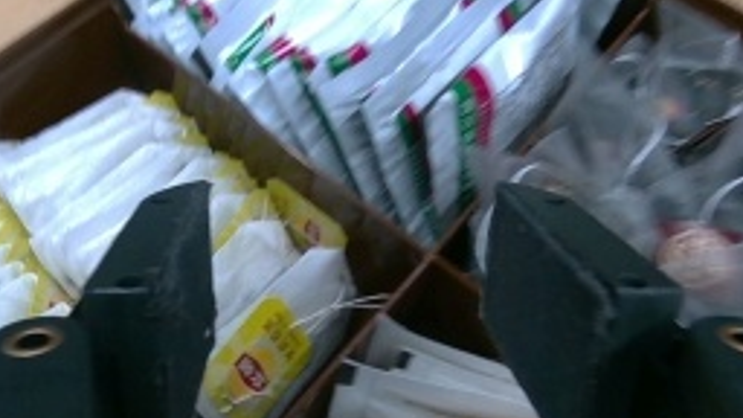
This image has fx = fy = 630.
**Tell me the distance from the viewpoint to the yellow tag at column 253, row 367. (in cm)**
16.9

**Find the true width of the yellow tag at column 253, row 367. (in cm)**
3.0

